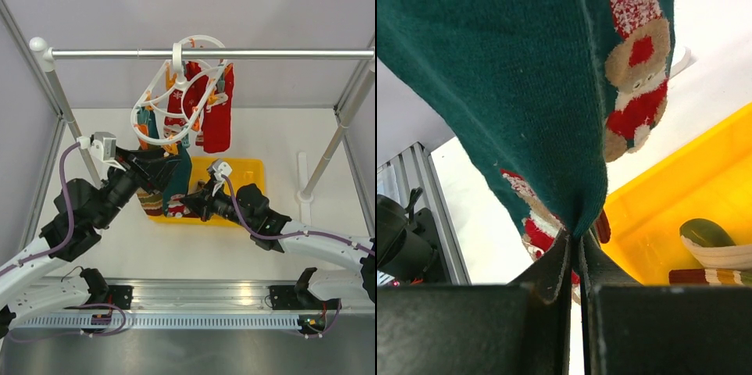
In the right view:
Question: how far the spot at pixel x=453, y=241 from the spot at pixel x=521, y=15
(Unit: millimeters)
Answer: Around 443mm.

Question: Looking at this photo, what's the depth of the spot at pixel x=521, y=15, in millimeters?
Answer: Depth: 73mm.

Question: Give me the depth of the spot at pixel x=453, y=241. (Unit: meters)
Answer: Approximately 0.469m.

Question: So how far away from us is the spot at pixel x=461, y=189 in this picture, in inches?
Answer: The spot at pixel x=461, y=189 sits about 20.9in away.

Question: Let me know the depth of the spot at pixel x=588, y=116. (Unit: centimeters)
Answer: Depth: 9.3cm.

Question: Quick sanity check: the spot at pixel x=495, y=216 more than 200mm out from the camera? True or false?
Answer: true

